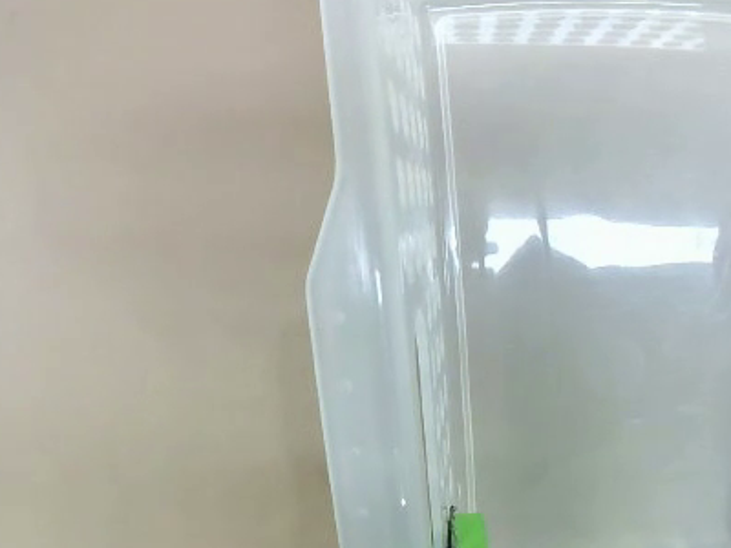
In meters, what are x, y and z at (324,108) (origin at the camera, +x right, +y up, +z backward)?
(-0.011, 0.044, -0.173)

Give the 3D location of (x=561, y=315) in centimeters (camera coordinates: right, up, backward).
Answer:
(4.8, -1.0, -15.8)

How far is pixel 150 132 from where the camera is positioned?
183 millimetres

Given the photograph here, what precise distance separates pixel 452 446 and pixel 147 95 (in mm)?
132

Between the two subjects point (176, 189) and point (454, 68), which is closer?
point (454, 68)

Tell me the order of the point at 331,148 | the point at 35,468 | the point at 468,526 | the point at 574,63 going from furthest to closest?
the point at 35,468 > the point at 331,148 > the point at 574,63 > the point at 468,526

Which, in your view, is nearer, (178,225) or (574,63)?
(574,63)

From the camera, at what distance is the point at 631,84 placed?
0.147 m

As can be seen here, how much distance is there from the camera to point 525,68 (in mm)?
151

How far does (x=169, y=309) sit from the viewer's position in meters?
0.190

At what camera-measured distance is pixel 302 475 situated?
190mm

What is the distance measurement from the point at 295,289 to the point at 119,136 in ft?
0.230

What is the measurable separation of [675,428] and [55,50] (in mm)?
212

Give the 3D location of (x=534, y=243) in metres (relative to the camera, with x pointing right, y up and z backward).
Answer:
(0.041, 0.008, -0.158)

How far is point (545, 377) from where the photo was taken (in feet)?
0.534

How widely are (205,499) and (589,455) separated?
0.388 feet

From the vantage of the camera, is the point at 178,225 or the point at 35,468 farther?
the point at 35,468

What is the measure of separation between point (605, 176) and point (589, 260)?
21 millimetres

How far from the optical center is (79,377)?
19.9 centimetres

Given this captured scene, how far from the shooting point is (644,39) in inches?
5.71

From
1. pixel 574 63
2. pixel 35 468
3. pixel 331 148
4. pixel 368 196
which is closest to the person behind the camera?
pixel 368 196

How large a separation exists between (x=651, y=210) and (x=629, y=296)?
2.2 cm

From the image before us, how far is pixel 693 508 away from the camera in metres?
0.161
